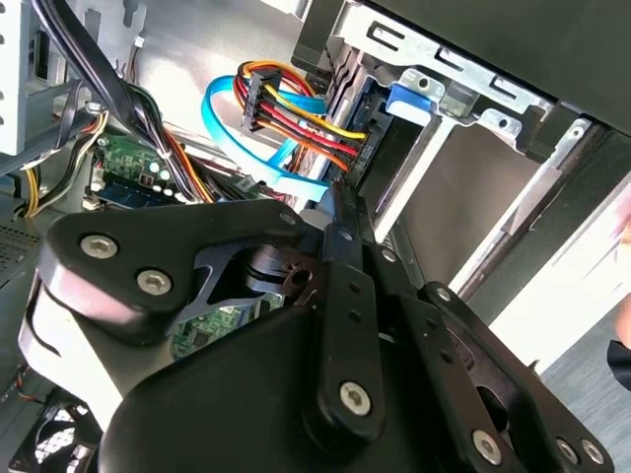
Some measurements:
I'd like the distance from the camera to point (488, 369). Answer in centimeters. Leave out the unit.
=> 9.8
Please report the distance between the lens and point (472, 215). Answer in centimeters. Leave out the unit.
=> 22.0
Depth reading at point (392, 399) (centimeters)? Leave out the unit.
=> 7.6
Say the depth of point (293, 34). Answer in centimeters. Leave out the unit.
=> 27.8
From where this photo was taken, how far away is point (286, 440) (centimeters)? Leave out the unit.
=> 6.1
